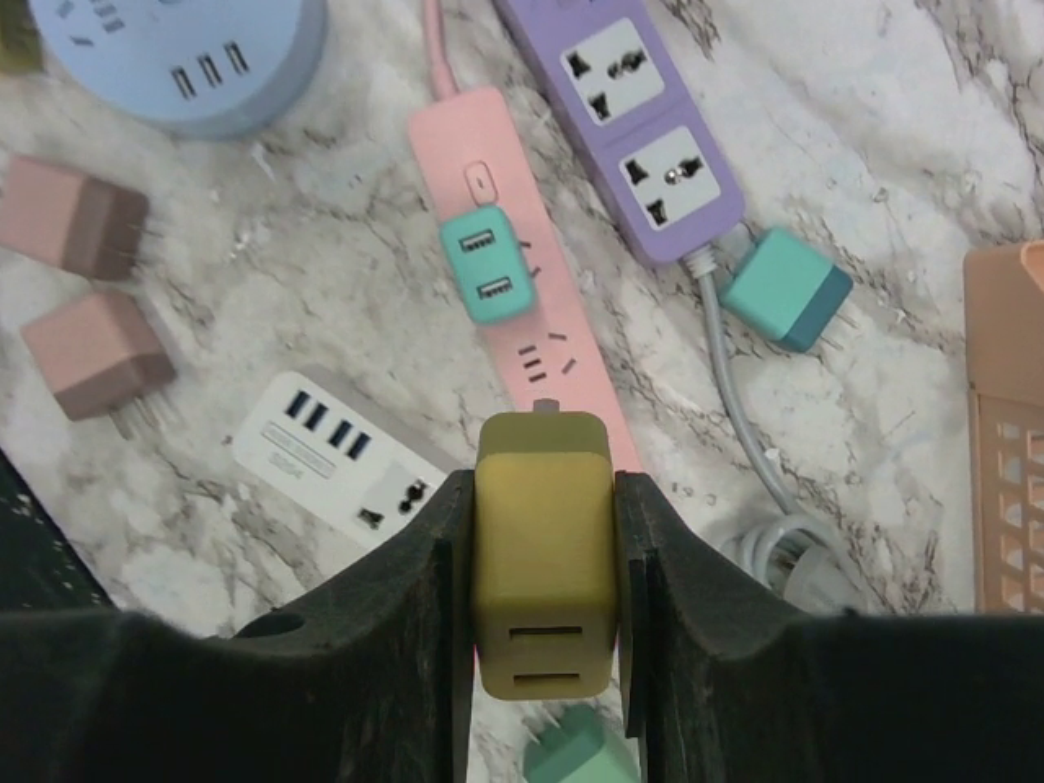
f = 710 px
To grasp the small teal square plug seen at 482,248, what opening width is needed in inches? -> 1 inch.
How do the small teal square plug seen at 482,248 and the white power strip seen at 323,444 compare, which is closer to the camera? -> The small teal square plug.
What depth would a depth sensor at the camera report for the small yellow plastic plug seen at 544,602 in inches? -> 5 inches.
